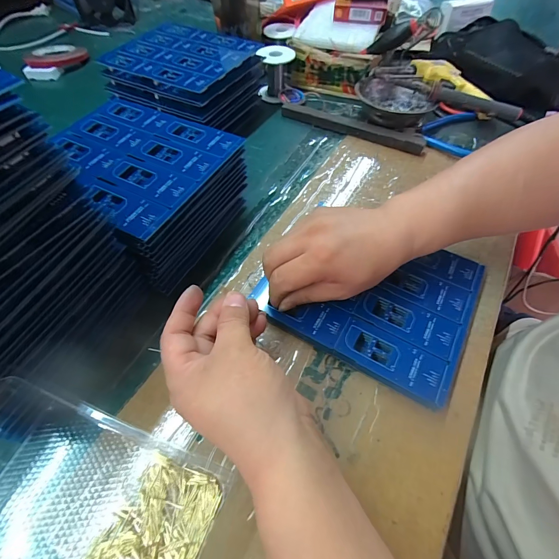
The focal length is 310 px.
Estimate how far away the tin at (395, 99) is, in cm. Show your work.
Edge pixels: (357, 82), (432, 111)
Actual span ~ 12.8 cm
Span in pixels = sqrt((432 - 357)**2 + (111 - 82)**2) = 80 px
Depth = focal length * actual span / span in pixels = 310 * 12.8 / 80 = 49.6 cm
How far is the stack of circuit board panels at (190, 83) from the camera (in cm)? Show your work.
Edge pixels: (99, 58), (257, 94)
Actual span ~ 25.3 cm
Span in pixels = sqrt((257 - 99)**2 + (94 - 58)**2) = 162 px
Depth = focal length * actual span / span in pixels = 310 * 25.3 / 162 = 48.4 cm
